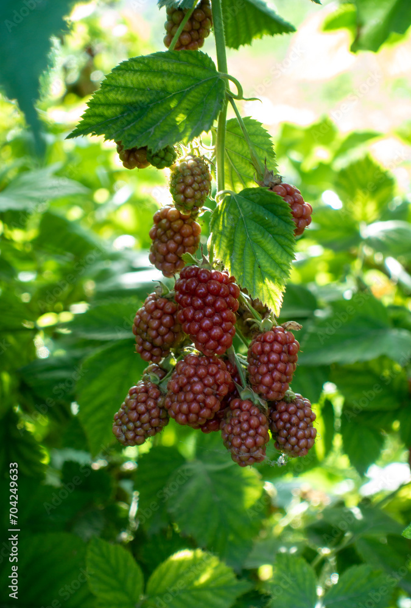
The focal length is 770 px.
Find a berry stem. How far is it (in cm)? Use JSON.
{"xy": [249, 143], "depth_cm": 25.1}
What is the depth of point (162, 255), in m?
0.275
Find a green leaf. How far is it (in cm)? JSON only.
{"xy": [156, 100], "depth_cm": 24.6}
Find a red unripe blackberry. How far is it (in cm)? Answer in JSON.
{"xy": [207, 307], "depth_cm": 24.6}
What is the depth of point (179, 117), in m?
0.245
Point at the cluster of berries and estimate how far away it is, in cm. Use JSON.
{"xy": [214, 373], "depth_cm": 25.0}
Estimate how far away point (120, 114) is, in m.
0.242
